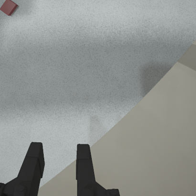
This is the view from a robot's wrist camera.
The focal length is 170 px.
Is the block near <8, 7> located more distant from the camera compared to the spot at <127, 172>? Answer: No.
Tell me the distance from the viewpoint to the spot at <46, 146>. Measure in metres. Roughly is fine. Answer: 0.33 m, roughly.
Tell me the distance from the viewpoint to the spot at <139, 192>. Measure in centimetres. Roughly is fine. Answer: Depth: 187 cm.
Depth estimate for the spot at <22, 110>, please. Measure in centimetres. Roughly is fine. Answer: 29 cm or so.
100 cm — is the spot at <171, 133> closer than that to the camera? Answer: No.
